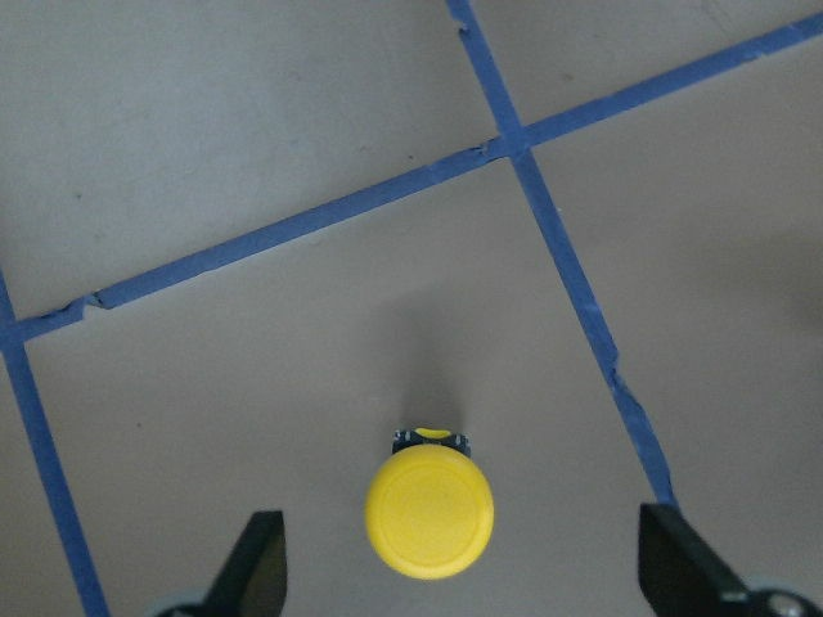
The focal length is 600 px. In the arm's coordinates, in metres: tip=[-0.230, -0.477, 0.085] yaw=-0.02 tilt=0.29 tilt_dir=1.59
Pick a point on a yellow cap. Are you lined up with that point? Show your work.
Yellow cap: at (430, 507)
Going straight down, the gripper lands at: (454, 511)
Error right in the image: about -0.007 m
Error up in the image: about 0.001 m
Image right, in the arm's axes = (cos(yaw), sin(yaw)) = (cos(-0.02), sin(-0.02)) = (1.000, -0.020)
Image up, in the arm's axes = (-sin(yaw), cos(yaw)) = (0.020, 1.000)
Move = error right * image right + error up * image up = -0.007 * (1.000, -0.020) + 0.001 * (0.020, 1.000) = (-0.007, 0.001) m
Target = tip + move = (-0.230, -0.477) + (-0.007, 0.001) = (-0.237, -0.476) m
Distance to move = sqrt((-0.007)^2 + 0.001^2) = 0.007 m
Lined up (within 0.02 m)? 0.007 < 0.02, so yes
